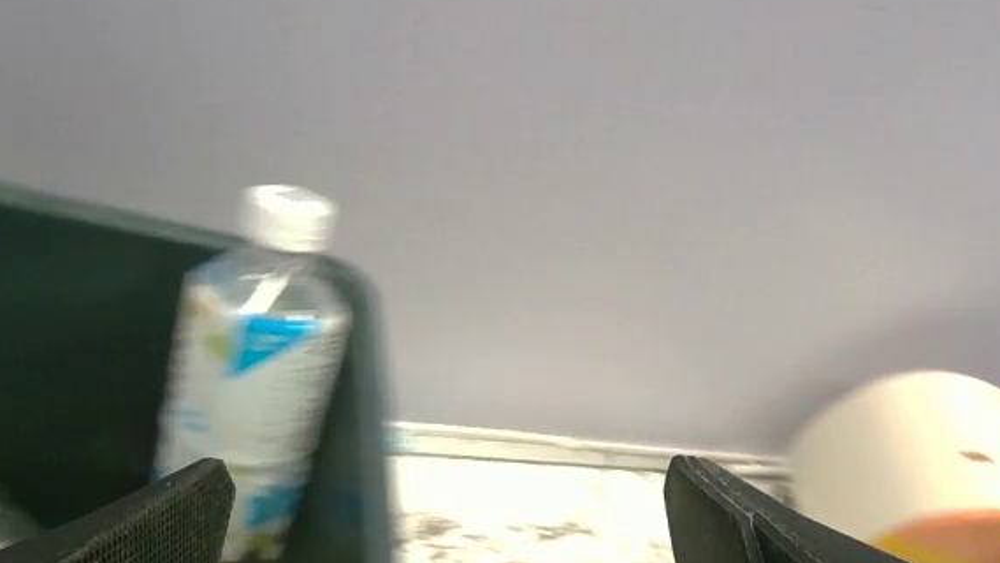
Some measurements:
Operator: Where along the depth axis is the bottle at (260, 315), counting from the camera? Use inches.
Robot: Depth: 11.2 in.
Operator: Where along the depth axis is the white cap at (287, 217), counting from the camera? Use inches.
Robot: Depth: 11.3 in.
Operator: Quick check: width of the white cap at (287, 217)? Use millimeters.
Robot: About 34 mm, judging by the image.
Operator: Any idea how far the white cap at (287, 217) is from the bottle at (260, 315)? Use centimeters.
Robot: Straight line: 3.8 cm.
